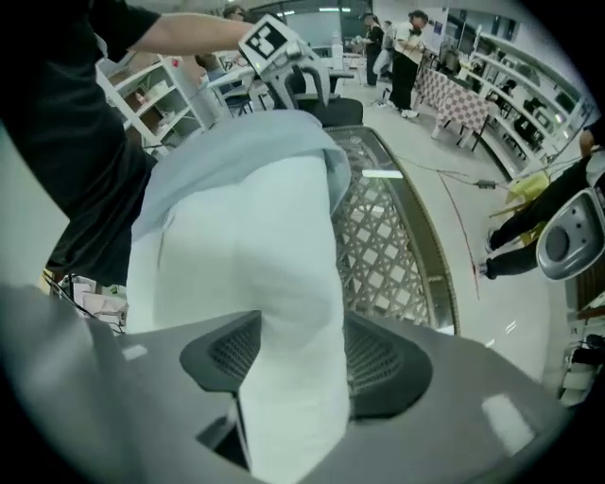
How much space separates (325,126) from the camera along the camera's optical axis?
664 millimetres

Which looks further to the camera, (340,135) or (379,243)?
(340,135)

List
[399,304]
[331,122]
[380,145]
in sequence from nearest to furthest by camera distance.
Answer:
[399,304], [380,145], [331,122]

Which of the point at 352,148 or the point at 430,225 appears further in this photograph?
the point at 352,148

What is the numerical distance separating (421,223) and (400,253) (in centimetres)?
8.4

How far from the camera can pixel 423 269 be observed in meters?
0.216

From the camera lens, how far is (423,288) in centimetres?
20.5

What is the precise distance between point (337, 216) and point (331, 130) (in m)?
0.305

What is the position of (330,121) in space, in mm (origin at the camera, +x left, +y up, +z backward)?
(-160, 694, -664)

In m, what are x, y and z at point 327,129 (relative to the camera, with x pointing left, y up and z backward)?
(-0.078, 0.349, -0.371)

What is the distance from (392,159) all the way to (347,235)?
0.834 feet

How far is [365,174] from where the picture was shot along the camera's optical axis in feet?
1.010

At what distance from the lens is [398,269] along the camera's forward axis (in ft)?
0.743

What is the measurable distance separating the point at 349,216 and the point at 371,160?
0.610 feet

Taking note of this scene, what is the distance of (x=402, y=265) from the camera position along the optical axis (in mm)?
228

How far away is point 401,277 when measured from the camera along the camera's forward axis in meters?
0.221

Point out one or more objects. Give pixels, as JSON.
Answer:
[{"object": "pillowcase", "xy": [247, 143]}, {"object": "white pillow", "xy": [256, 256]}]

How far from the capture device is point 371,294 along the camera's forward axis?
221mm
